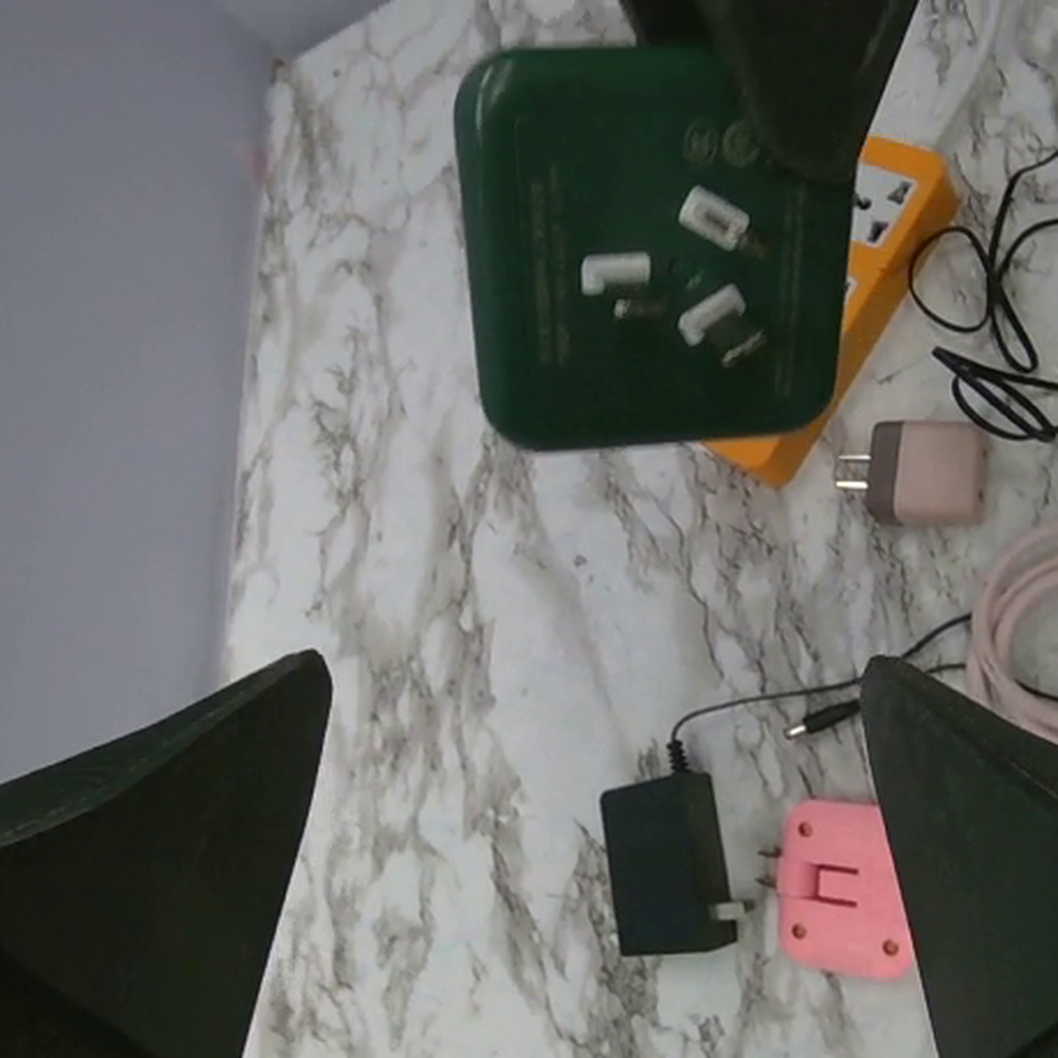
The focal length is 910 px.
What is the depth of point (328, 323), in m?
0.627
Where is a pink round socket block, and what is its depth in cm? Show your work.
Location: (844, 923)
Opposite edges: (839, 804), (848, 974)
Apparent size = √((848 - 839)² + (974 - 804)²) = 170 px
Actual size ≈ 6.5 cm
Distance from the camera = focal length · actual size / apparent size = 910 · 6.5 / 170 = 34.8 cm
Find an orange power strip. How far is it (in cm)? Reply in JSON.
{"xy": [907, 194], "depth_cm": 39.3}
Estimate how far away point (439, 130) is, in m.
0.610
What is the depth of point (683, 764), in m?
0.408
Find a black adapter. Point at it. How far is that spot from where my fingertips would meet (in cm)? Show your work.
Where the fingertips would meet: pixel (593, 679), depth ≈ 14.9 cm
Black adapter: pixel (660, 824), depth ≈ 38.9 cm
Ahead = object depth - fingertip depth = 38.9 - 14.9 = 24.0 cm
Right of the fingertips ≈ 1.8 cm
Down from the fingertips ≈ 9.3 cm
Total distance = √(ahead² + right² + down²) = √(24.0² + 1.8² + 9.3²) = 25.8 cm
